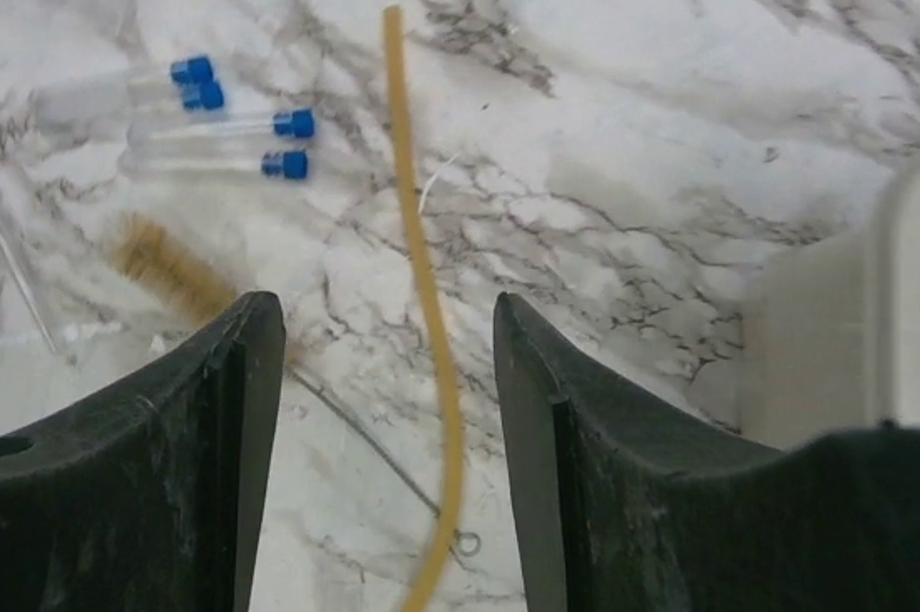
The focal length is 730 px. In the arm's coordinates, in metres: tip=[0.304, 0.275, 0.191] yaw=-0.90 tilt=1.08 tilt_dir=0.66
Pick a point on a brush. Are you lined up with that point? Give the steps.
Brush: at (149, 260)
Going straight down, the gripper lands at: (399, 337)
Gap right in the picture ~ -0.111 m
Gap up in the picture ~ 0.035 m
Picture right, in the arm's axes = (cos(yaw), sin(yaw)) = (cos(-0.90), sin(-0.90)) = (0.622, -0.783)
Picture up, in the arm's axes = (-sin(yaw), cos(yaw)) = (0.783, 0.622)
Move = gap right * picture right + gap up * picture up = -0.111 * (0.622, -0.783) + 0.035 * (0.783, 0.622) = (-0.042, 0.109) m
Goal = tip + move = (0.304, 0.275) + (-0.042, 0.109) = (0.262, 0.384) m
Length of the move = sqrt((-0.042)**2 + 0.109**2) = 0.117 m
Lined up (within 0.02 m)? 0.117 >= 0.02, so no
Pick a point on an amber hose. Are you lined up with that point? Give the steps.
Amber hose: at (450, 403)
Going straight down, the gripper lands at: (399, 337)
Gap right in the picture ~ 0.022 m
Gap up in the picture ~ -0.029 m
Picture right, in the arm's axes = (cos(yaw), sin(yaw)) = (cos(-0.90), sin(-0.90)) = (0.622, -0.783)
Picture up, in the arm's axes = (-sin(yaw), cos(yaw)) = (0.783, 0.622)
Move = gap right * picture right + gap up * picture up = 0.022 * (0.622, -0.783) + (-0.029) * (0.783, 0.622) = (-0.009, -0.035) m
Goal = tip + move = (0.304, 0.275) + (-0.009, -0.035) = (0.295, 0.240) m
Length of the move = sqrt((-0.009)**2 + (-0.035)**2) = 0.036 m
Lined up (within 0.02 m)? 0.036 >= 0.02, so no
